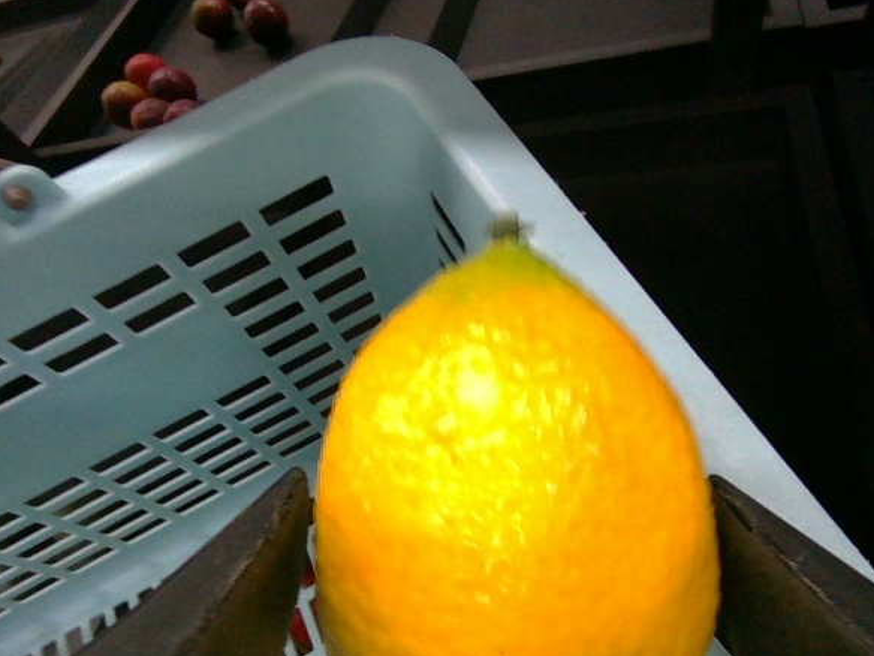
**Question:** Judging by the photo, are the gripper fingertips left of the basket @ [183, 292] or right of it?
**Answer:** right

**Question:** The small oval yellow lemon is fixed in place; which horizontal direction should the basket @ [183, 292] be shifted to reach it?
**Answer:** right

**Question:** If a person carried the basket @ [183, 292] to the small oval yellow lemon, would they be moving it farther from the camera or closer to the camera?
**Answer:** closer

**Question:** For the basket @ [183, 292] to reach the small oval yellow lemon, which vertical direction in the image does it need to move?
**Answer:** down

